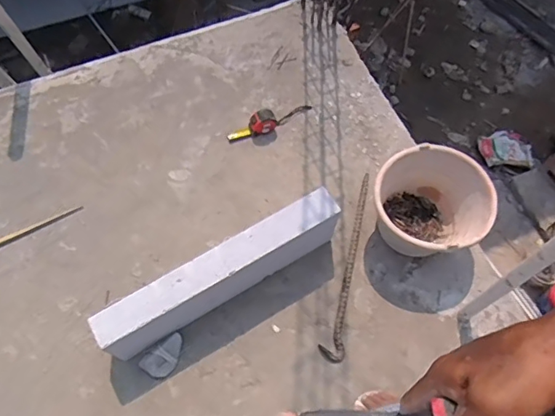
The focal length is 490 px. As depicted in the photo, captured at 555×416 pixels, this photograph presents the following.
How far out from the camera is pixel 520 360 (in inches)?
11.30

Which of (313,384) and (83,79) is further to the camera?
(83,79)

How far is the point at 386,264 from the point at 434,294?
14.6cm

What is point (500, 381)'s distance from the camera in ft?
0.93

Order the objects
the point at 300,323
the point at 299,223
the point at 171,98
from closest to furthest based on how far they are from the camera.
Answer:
the point at 299,223 → the point at 300,323 → the point at 171,98

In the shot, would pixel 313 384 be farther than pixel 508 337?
Yes

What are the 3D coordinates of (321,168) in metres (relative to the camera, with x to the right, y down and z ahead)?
(0.129, -0.116, 1.432)

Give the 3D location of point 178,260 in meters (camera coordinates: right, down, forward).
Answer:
(-0.266, 0.140, 1.320)

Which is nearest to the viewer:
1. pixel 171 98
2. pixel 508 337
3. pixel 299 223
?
pixel 508 337

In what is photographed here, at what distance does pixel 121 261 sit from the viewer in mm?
1299

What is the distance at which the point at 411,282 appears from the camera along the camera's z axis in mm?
1298

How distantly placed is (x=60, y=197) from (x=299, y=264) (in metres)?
0.69

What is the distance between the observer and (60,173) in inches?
54.87

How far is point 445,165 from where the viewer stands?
128.0cm

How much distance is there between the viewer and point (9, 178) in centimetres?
139.6

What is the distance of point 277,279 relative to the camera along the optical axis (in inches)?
50.72

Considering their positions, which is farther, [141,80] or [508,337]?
[141,80]

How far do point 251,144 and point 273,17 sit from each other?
52.3 centimetres

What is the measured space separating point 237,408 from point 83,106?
99.9cm

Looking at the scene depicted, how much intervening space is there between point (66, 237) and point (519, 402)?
4.149ft

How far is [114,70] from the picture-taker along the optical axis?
1.58m

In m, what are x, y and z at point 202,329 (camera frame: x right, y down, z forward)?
(-0.187, 0.301, 1.214)

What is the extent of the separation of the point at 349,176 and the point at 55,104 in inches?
36.43
